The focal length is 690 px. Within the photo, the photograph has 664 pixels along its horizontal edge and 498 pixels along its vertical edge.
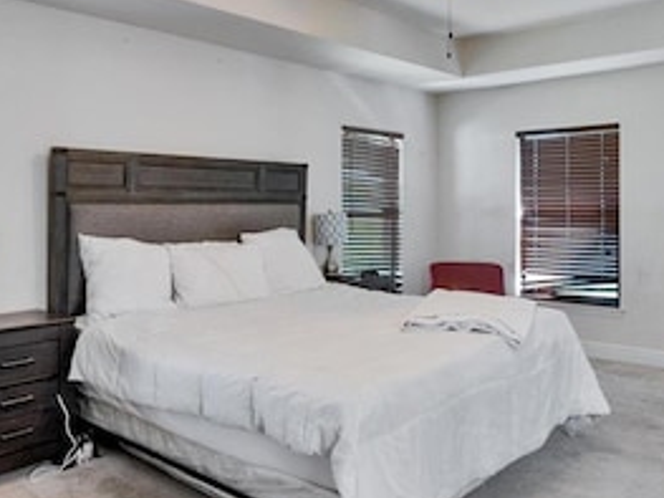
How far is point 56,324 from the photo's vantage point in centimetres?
355

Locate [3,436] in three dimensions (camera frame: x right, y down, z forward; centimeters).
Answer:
(-162, 91, 335)

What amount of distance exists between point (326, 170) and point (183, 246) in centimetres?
191

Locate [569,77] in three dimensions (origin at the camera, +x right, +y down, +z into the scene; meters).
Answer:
(2.07, -1.52, 6.15)

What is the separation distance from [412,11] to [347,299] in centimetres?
233

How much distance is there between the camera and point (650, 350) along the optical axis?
597 centimetres

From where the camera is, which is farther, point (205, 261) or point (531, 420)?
point (205, 261)

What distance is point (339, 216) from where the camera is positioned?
5758 mm

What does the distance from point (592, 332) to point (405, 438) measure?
4219 mm

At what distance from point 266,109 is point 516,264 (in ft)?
9.54

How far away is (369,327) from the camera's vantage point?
361 cm

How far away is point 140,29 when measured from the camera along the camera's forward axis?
4.42 meters

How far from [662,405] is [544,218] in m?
2.24

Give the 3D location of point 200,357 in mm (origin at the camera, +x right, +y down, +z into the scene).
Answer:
(-573, 462, 2964)

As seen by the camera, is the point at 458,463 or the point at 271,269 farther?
the point at 271,269

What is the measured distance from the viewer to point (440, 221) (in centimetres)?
723

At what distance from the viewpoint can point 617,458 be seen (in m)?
3.79

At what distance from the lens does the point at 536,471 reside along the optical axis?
3609mm

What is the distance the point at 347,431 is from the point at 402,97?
191 inches

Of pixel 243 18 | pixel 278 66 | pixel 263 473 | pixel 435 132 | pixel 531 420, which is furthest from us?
pixel 435 132

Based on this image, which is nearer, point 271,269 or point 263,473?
point 263,473

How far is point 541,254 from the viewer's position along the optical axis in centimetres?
659

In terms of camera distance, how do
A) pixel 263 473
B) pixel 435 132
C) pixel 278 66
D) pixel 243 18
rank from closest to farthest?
pixel 263 473 → pixel 243 18 → pixel 278 66 → pixel 435 132
